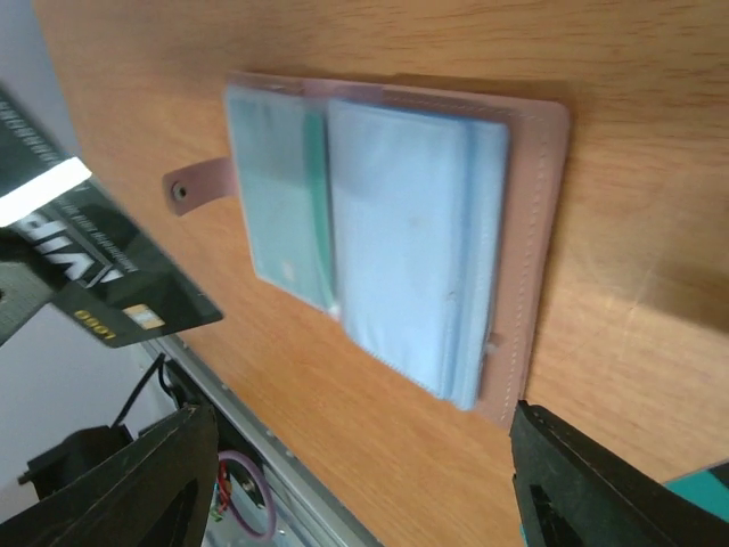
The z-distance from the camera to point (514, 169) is 4.4 in.
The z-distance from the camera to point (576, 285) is 4.6 in.
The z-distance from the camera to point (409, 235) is 5.5 in.
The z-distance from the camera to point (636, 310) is 4.2 in.
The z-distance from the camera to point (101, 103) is 15.1 in.
